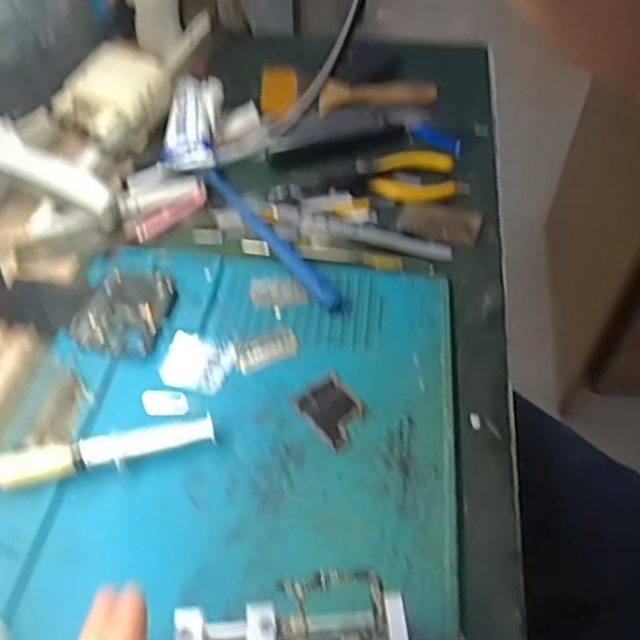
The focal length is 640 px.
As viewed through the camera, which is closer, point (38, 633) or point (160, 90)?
point (38, 633)

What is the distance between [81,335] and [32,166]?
5.41 inches

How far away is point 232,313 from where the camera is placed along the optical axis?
1.379 feet

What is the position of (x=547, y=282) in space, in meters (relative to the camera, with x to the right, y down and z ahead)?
(0.397, -0.066, 1.110)

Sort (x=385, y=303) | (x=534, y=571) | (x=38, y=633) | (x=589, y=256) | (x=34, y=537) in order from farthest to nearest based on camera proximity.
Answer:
1. (x=589, y=256)
2. (x=534, y=571)
3. (x=385, y=303)
4. (x=34, y=537)
5. (x=38, y=633)

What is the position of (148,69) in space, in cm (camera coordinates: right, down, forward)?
(-14.4, -21.1, 53.6)

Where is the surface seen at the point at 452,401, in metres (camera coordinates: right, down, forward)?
(0.078, 0.048, 0.371)

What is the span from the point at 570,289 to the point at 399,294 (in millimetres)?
795

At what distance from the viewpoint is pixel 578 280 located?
1109mm

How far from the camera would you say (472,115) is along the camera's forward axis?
0.559 metres

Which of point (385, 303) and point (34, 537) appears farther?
point (385, 303)

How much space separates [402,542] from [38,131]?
17.19 inches

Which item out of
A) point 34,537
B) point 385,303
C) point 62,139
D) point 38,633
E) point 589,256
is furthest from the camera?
point 589,256

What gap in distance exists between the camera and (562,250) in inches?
42.11

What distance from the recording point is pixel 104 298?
421 millimetres

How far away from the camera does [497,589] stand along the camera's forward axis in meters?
0.304

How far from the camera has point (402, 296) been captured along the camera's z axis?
0.427m

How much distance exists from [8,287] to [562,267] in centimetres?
91.0

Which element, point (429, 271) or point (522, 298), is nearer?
point (429, 271)

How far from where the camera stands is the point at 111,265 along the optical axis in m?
0.437

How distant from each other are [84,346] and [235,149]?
22.4 centimetres

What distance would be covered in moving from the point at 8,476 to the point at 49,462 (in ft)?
0.070

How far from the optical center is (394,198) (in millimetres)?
501
